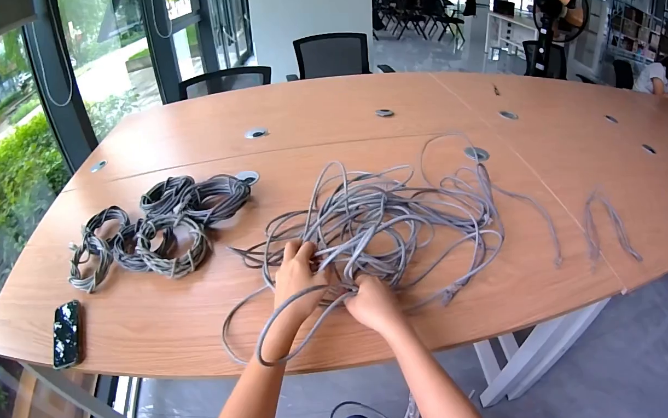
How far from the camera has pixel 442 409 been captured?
0.964ft

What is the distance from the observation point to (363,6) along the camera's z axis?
6.427ft

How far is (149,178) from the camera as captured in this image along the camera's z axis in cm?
87.1

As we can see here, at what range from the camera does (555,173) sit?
2.430ft

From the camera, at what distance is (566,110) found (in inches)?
44.76

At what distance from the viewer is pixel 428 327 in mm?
451

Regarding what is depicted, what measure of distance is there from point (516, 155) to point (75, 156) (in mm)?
1503

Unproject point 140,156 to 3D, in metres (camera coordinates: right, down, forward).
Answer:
(-0.625, -0.171, 0.954)

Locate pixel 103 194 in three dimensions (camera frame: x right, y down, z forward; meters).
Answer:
(-0.700, -0.050, 0.848)

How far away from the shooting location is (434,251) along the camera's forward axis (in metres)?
0.56

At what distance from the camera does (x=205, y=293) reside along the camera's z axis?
52.7cm

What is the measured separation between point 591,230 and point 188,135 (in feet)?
3.81

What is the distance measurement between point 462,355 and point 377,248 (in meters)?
0.77

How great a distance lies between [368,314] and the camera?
1.278 ft

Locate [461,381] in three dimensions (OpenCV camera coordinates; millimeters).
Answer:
(475, 644, 1080)

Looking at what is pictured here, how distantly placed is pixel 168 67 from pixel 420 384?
2.40 metres

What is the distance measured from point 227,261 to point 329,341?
24.8 centimetres
